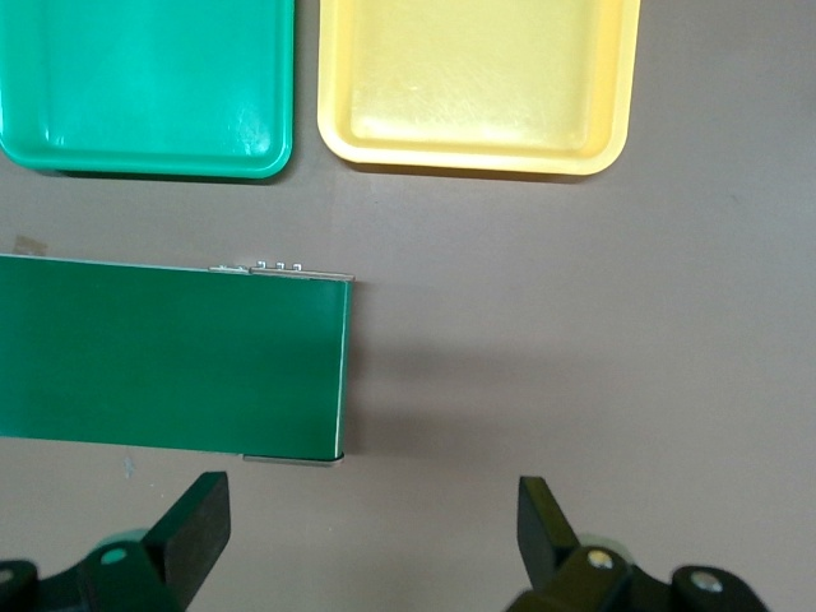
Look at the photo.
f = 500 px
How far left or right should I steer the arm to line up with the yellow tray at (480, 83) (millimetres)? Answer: Should be 75 millimetres to the right.
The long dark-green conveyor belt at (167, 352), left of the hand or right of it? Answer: I'd say left.
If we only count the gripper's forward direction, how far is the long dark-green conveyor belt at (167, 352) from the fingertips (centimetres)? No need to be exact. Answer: 23 centimetres or so.
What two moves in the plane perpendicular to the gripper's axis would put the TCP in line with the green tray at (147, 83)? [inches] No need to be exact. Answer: It's 9 inches to the left and 9 inches up in the gripper's frame.
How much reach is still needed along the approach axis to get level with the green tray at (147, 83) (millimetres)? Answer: Approximately 303 millimetres.
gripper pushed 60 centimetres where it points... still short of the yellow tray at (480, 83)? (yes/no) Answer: No.
